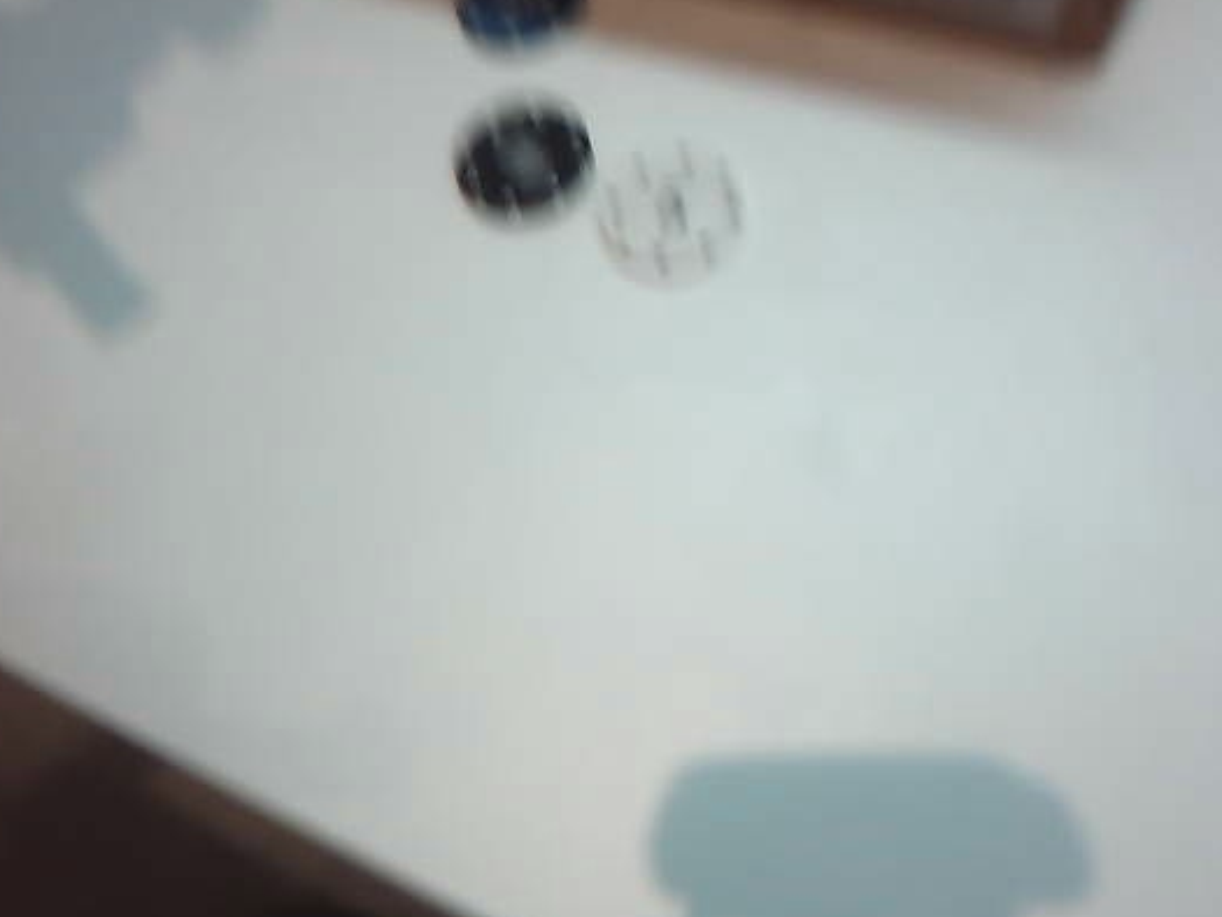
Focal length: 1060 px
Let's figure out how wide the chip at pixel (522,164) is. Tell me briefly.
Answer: The chip at pixel (522,164) is approximately 3.9 cm in width.
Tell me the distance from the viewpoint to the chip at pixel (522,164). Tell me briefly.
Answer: From the viewpoint of this photo, the chip at pixel (522,164) is 30.1 cm away.
